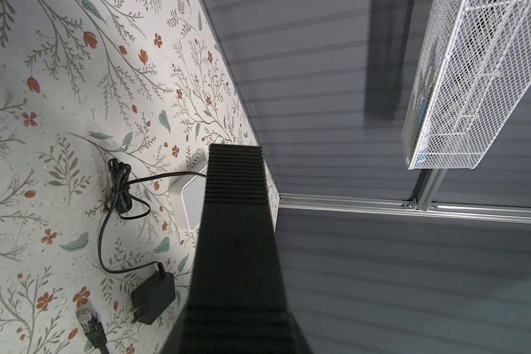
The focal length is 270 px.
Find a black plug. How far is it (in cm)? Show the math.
Position in the image: (153, 295)
Endpoints: (138, 286), (165, 309)
Apparent size = √((165 - 138)² + (309 - 286)²) = 35 px
True size ≈ 4.3 cm
Distance = focal length × true size / apparent size = 270 × 4.3 / 35 = 33.2 cm
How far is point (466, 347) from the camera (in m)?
0.668
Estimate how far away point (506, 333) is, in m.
0.658
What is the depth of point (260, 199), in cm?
9.7
